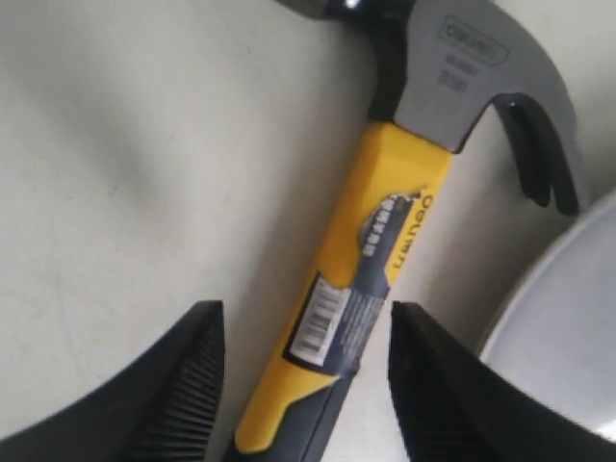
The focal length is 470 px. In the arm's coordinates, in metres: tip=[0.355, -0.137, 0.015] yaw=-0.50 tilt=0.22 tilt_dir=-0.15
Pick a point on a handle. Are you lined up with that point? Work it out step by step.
Handle: pixel (398, 173)
Going straight down, the gripper lands at: (300, 304)
Error right in the picture ≈ 0.026 m
Error up in the picture ≈ 0.038 m
Picture right, in the arm's axes = (cos(yaw), sin(yaw)) = (cos(-0.50), sin(-0.50)) = (0.878, -0.479)
Picture up, in the arm's axes = (-sin(yaw), cos(yaw)) = (0.479, 0.878)
Move = error right · picture right + error up · picture up = 0.026 · (0.878, -0.479) + 0.038 · (0.479, 0.878) = (0.041, 0.021) m
Target = tip + move = (0.355, -0.137) + (0.041, 0.021) = (0.396, -0.116) m
Length of the move = √(0.041² + 0.021²) = 0.046 m
Lined up (within 0.02 m)? 0.046 ≥ 0.02, so no
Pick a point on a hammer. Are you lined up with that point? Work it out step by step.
Hammer: pixel (454, 58)
Going straight down, the gripper lands at: (300, 304)
Error right in the picture ≈ 0.039 m
Error up in the picture ≈ 0.068 m
Picture right, in the arm's axes = (cos(yaw), sin(yaw)) = (cos(-0.50), sin(-0.50)) = (0.878, -0.479)
Picture up, in the arm's axes = (-sin(yaw), cos(yaw)) = (0.479, 0.878)
Move = error right · picture right + error up · picture up = 0.039 · (0.878, -0.479) + 0.068 · (0.479, 0.878) = (0.067, 0.041) m
Target = tip + move = (0.355, -0.137) + (0.067, 0.041) = (0.422, -0.096) m
Length of the move = √(0.067² + 0.041²) = 0.079 m
Lined up (within 0.02 m)? 0.079 ≥ 0.02, so no
